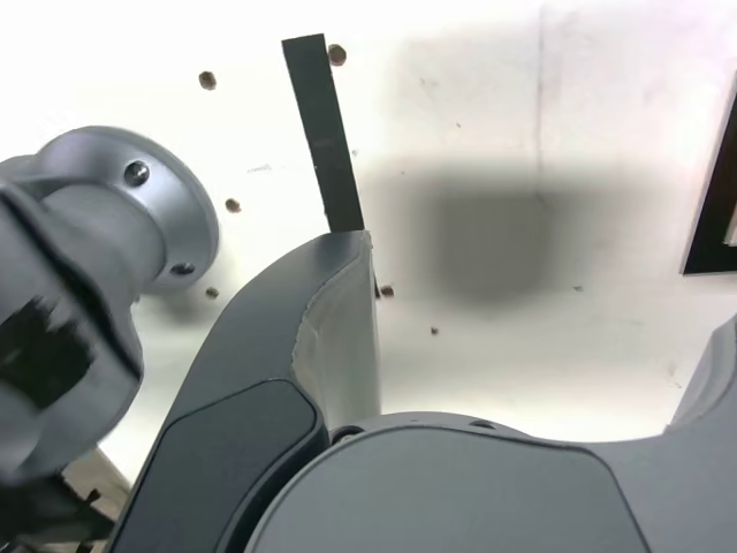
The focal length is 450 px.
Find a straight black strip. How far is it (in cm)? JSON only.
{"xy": [305, 52], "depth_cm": 20.1}
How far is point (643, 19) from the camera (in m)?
0.179
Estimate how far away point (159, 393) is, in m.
0.368
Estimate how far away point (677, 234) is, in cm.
23.2
